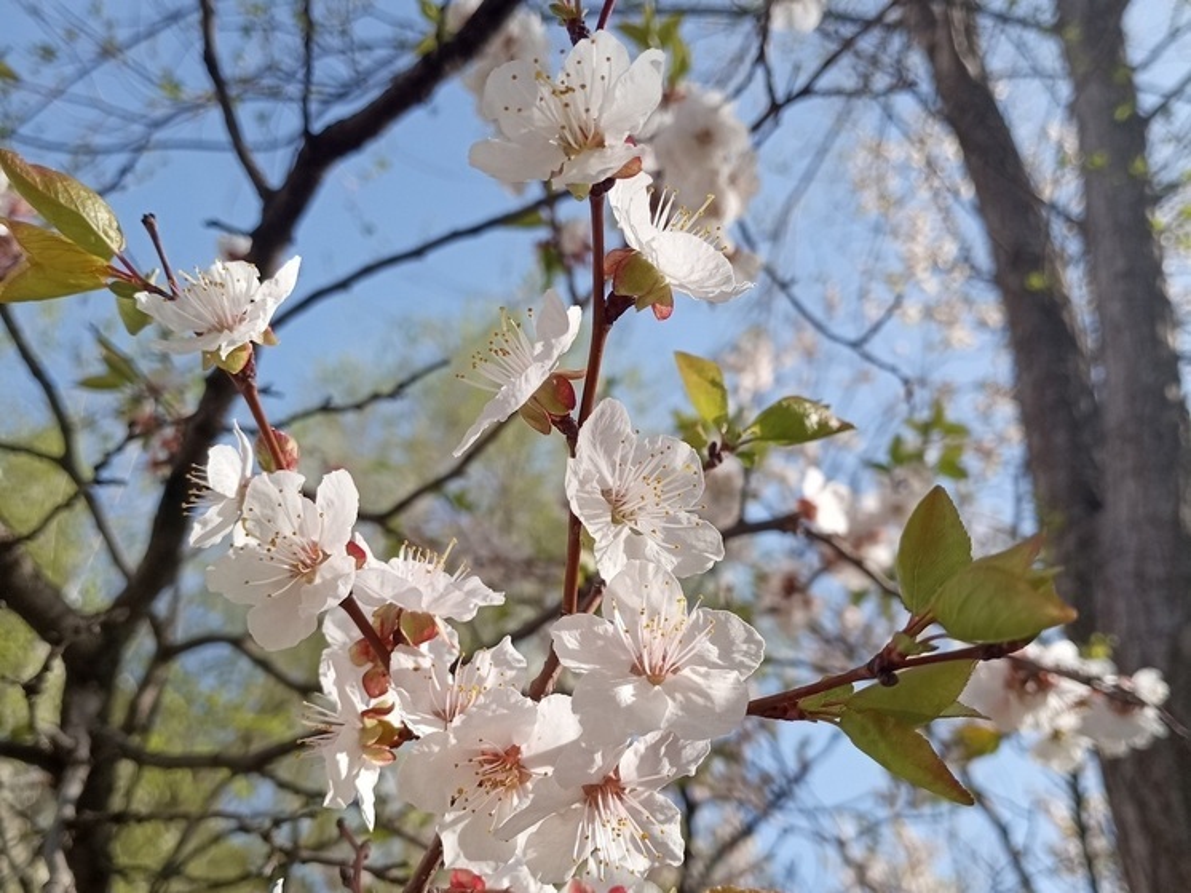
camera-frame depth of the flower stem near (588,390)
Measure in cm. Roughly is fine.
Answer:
21cm
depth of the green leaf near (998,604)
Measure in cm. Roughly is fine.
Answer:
18cm
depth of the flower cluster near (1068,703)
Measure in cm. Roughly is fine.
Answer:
44cm
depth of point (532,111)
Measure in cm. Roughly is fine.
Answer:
23cm
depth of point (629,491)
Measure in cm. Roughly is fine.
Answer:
23cm
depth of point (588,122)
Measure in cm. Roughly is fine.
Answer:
23cm
